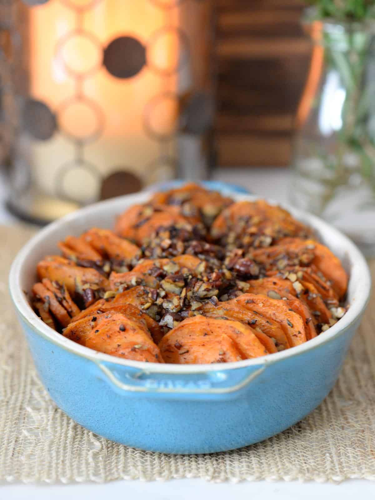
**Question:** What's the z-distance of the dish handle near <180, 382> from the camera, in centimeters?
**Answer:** Roughly 48.5 cm.

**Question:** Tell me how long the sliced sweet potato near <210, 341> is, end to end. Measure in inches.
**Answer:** My estimate is 2.0 in.

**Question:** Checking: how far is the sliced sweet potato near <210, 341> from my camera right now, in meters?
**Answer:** I'd say 0.506 m.

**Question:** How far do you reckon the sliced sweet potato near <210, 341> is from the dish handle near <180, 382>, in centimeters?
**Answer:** Close to 3.1 cm.

